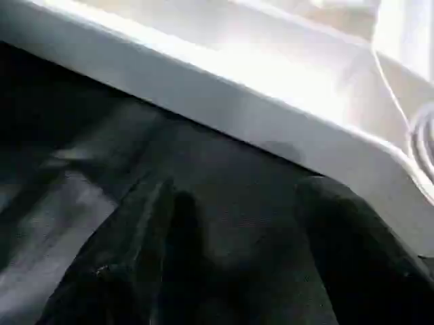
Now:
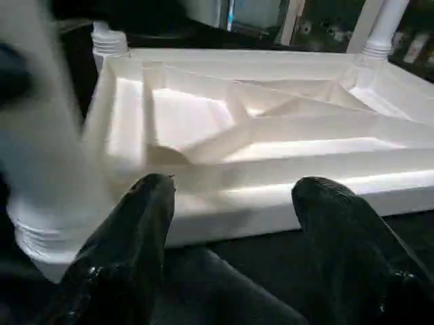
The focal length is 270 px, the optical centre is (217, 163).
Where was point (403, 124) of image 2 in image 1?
out of view
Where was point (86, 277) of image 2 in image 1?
on the gripper
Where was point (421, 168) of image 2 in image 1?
out of view
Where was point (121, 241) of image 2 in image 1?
on the gripper
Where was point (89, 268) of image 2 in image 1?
on the gripper
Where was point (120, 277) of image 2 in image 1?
on the gripper
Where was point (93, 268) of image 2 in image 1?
on the gripper
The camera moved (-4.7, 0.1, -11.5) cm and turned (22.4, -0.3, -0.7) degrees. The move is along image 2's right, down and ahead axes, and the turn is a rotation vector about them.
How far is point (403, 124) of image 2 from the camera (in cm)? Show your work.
Same point in image 1: out of view, so can't triangulate
Estimated depth: about 35.1 cm
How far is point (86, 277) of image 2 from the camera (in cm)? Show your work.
Same point in image 1: it moves with the camera, so can't triangulate
Estimated depth: about 5.9 cm
